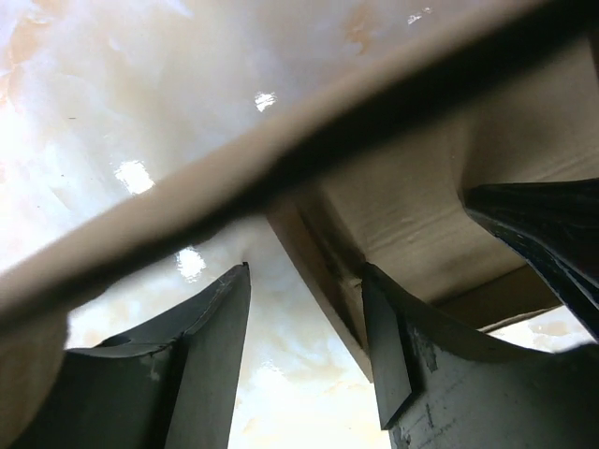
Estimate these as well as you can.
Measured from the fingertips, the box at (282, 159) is 4.6 centimetres away.
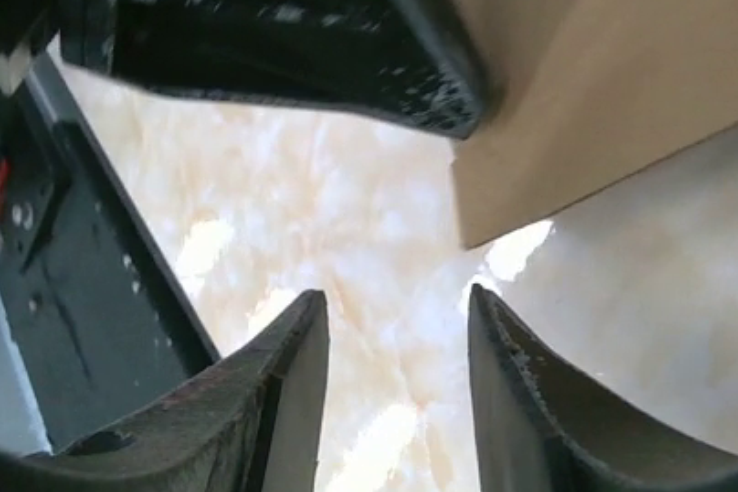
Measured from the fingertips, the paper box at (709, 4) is 8.6 centimetres away.
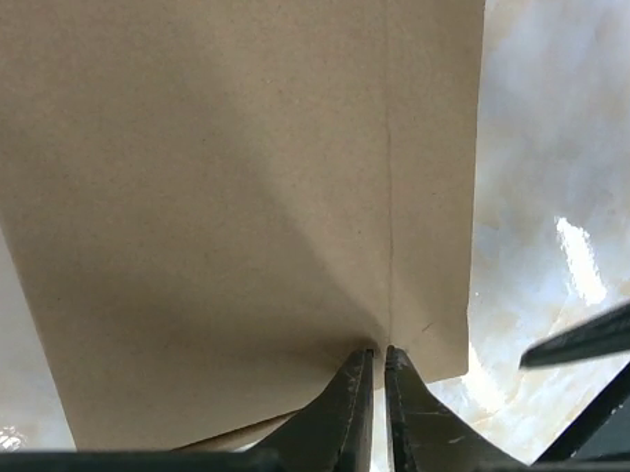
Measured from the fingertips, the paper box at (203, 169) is 6.9 centimetres away.
